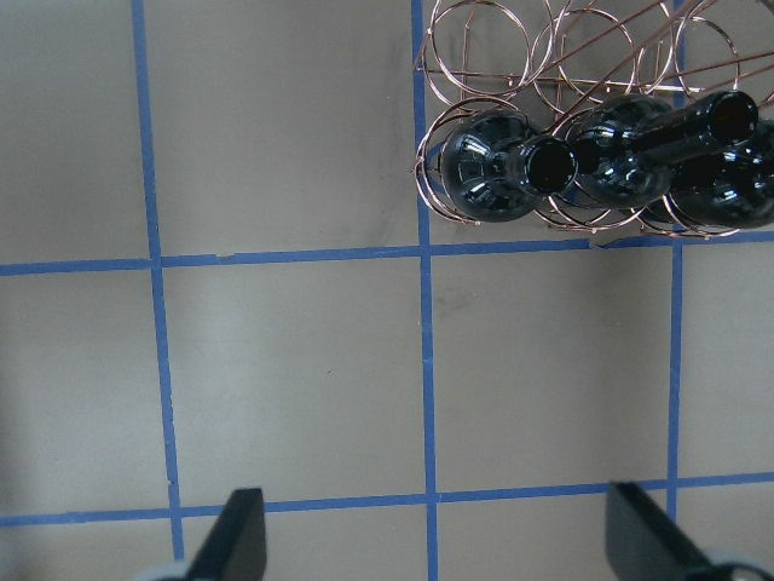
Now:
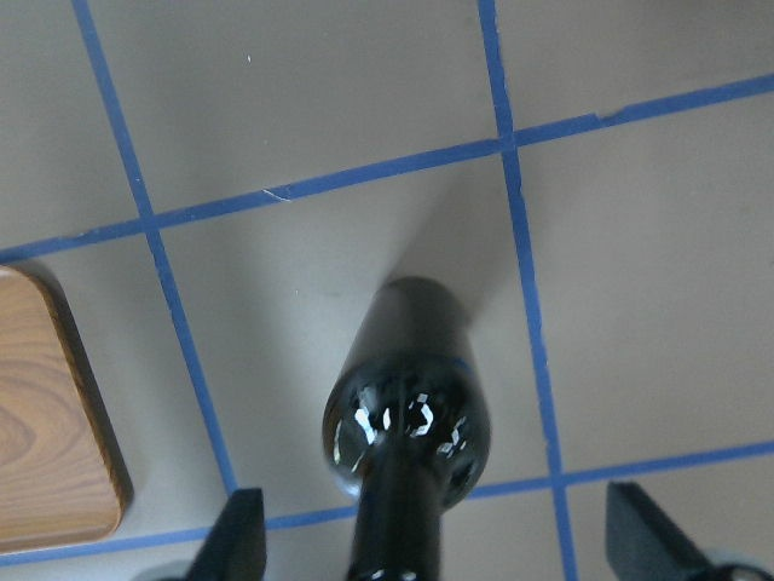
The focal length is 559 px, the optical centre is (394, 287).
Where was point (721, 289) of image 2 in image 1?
[295, 384]
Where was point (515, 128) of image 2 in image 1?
[162, 255]
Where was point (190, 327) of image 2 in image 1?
out of view
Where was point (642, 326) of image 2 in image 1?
[241, 403]
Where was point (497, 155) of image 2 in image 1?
[148, 270]
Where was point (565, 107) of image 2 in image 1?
[195, 246]
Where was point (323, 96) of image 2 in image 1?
[31, 211]
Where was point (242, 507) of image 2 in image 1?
on the gripper
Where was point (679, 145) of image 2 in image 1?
[268, 283]
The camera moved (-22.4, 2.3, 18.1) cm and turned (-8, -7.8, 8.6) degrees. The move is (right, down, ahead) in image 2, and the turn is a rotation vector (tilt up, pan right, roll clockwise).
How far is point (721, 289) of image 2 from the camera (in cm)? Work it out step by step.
In image 1: (295, 384)
Lens distortion: small
Without the rotation = (295, 384) rotated by (8, 7.8, -8.6) degrees = (382, 312)
Parallax in x = 382 - 721 = -339 px
Pixels from centre = 382 - 394 = -12 px
Depth = (focal length * move right - pixels from centre * move ahead) / parallax = (559 * (-22.4) - (-12) * 18.1) / (-339) = (-12521.6 - (-217.2)) / (-339) = -12304.4 / (-339) = 36.3 cm
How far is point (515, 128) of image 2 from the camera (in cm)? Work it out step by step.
In image 1: (162, 255)
Lens distortion: small
Without the rotation = (162, 255) rotated by (8, 7.8, -8.6) degrees = (237, 208)
Parallax in x = 237 - 515 = -278 px
Pixels from centre = 237 - 394 = -157 px
Depth = (focal length * move right - pixels from centre * move ahead) / parallax = (559 * (-22.4) - (-157) * 18.1) / (-278) = (-12521.6 - (-2841.7)) / (-278) = -9679.9 / (-278) = 34.8 cm
